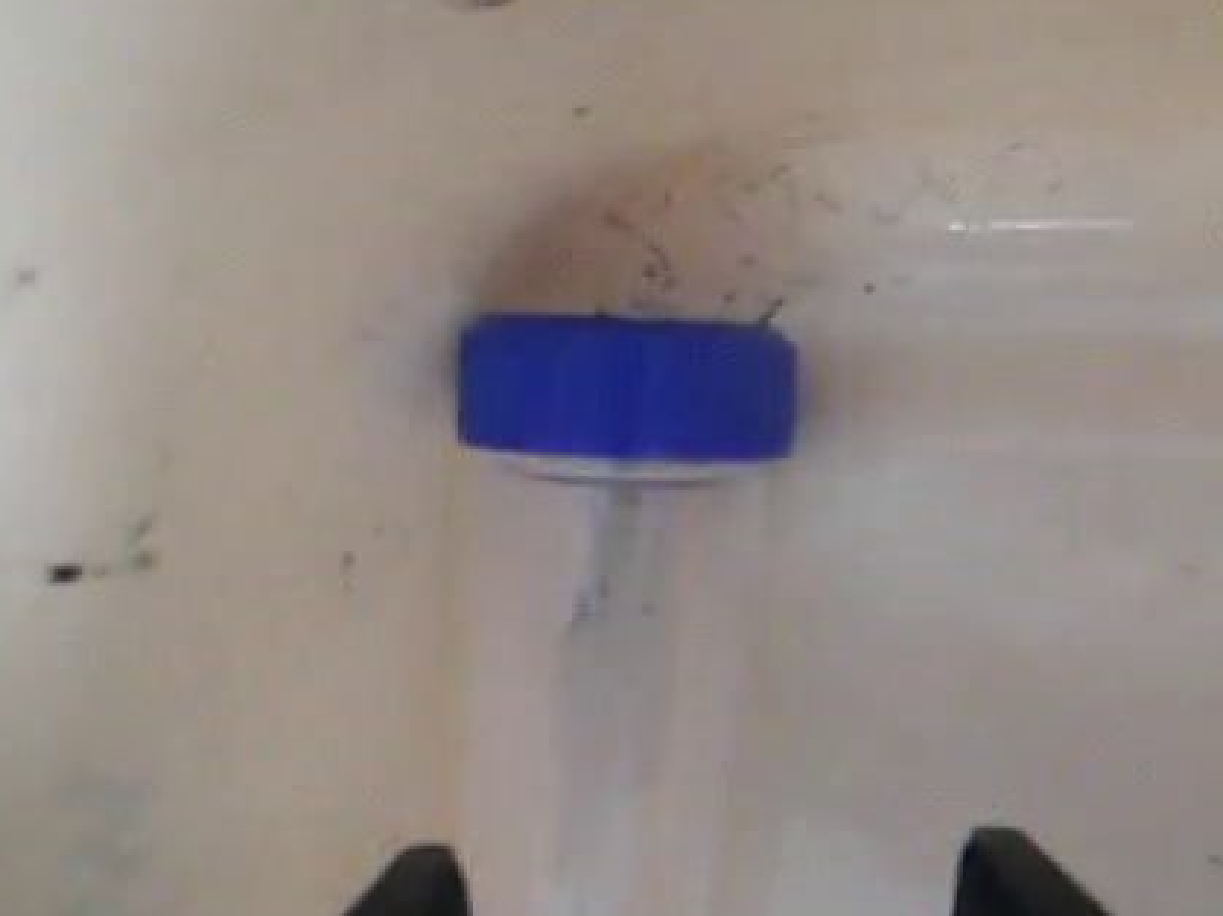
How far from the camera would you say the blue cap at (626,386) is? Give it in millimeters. Close to 131 mm.
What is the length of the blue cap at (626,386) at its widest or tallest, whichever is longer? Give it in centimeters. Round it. Estimated 3 cm.
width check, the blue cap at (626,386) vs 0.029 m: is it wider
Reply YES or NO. NO
